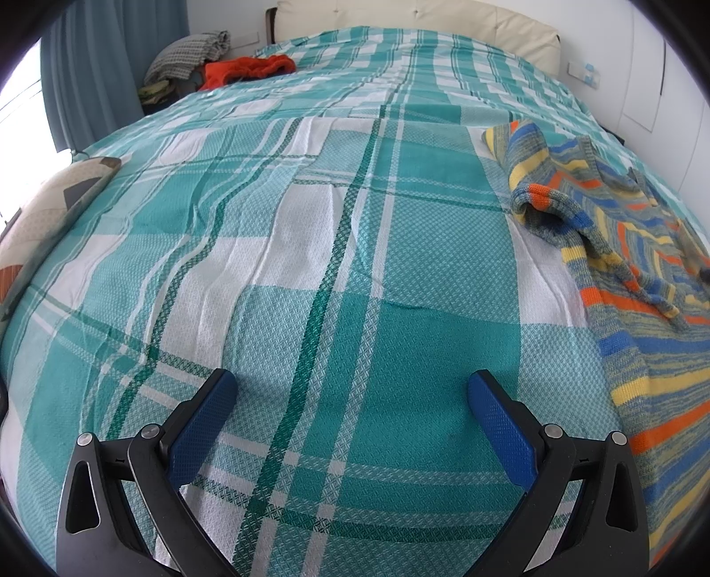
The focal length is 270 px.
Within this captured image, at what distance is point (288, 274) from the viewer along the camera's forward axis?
0.120m

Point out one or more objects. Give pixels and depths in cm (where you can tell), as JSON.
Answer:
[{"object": "grey folded blanket", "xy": [191, 55]}, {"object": "striped knit sweater", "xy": [639, 284]}, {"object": "patterned cushion", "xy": [48, 213]}, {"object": "orange-red garment", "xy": [249, 71], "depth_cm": 73.6}, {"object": "blue curtain", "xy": [97, 75]}]

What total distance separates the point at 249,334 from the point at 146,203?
0.173 m

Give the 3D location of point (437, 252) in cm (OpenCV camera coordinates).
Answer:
(4.2, -2.0, 12.6)

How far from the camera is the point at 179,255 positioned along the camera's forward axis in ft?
0.429

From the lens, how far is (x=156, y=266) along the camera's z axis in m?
0.127

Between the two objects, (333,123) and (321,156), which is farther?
(333,123)

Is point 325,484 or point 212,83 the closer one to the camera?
point 325,484

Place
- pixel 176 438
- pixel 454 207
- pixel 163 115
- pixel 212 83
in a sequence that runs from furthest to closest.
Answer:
pixel 212 83, pixel 163 115, pixel 454 207, pixel 176 438

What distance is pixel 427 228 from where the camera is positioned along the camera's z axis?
0.137m

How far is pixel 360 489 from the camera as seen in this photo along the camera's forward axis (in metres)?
0.069

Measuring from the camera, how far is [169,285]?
118 millimetres

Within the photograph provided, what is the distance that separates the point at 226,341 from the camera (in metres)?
0.100

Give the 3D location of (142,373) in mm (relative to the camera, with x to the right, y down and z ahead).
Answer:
(-89, 34, 89)

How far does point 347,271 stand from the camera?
0.120 meters

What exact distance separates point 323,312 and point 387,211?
0.072 meters

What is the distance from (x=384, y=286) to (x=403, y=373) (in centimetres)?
3.9

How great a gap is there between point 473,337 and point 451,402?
28 millimetres
